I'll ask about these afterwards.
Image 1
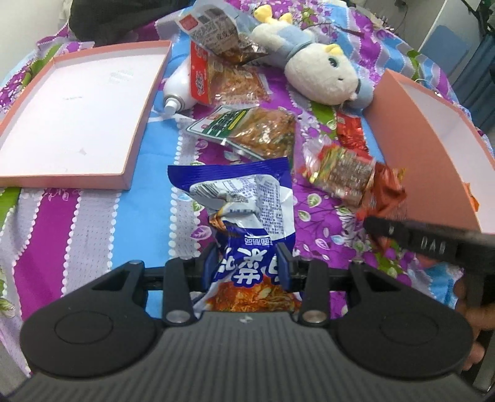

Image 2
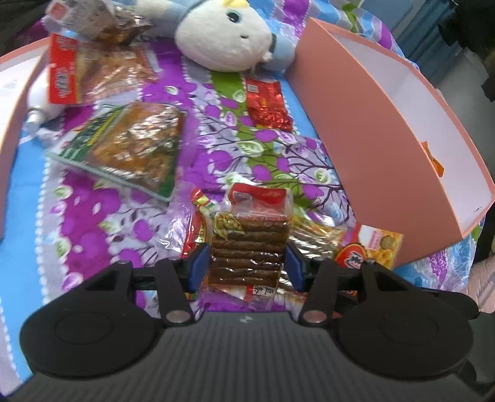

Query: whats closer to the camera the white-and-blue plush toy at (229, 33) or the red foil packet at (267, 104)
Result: white-and-blue plush toy
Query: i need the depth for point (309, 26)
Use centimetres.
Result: 26.7
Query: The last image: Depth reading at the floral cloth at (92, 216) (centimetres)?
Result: 17.1
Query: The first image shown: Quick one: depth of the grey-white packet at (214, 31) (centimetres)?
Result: 31.3
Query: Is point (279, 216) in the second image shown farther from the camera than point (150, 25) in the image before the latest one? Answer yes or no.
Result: no
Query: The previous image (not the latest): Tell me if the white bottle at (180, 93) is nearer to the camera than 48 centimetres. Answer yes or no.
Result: yes
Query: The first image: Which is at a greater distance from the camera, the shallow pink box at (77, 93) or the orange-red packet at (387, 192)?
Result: shallow pink box
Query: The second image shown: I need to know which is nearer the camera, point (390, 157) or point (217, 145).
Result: point (390, 157)
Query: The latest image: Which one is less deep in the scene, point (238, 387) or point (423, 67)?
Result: point (238, 387)
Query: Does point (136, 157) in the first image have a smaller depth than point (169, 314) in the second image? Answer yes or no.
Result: no
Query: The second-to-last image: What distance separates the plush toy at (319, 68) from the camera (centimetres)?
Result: 33.0
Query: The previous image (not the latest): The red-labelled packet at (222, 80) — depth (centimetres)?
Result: 35.8
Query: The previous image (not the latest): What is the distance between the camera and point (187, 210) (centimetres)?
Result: 24.4
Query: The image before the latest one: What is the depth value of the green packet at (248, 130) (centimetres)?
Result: 27.4
